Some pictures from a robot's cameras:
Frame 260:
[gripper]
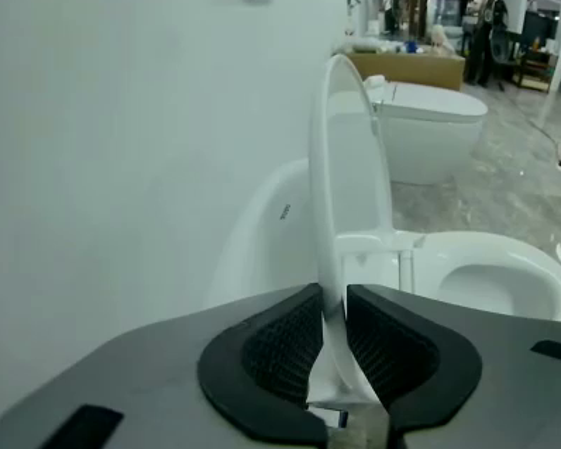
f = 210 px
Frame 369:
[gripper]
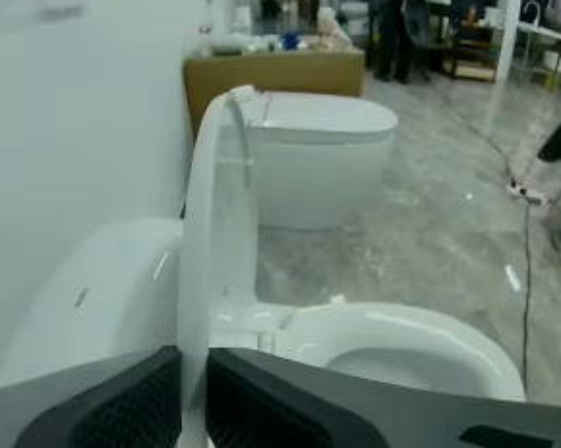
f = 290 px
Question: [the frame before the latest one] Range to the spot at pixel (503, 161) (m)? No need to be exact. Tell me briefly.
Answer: Around 0.92 m.

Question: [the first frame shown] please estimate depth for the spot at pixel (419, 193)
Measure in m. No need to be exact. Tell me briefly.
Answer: It's 1.00 m away.

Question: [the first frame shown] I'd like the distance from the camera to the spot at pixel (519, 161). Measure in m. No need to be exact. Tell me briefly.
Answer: Close to 0.88 m.

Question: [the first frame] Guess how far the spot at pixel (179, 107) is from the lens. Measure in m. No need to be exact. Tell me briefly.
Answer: It's roughly 0.32 m from the lens.

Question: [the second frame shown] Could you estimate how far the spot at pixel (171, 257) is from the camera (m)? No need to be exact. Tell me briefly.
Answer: It's 0.32 m away.

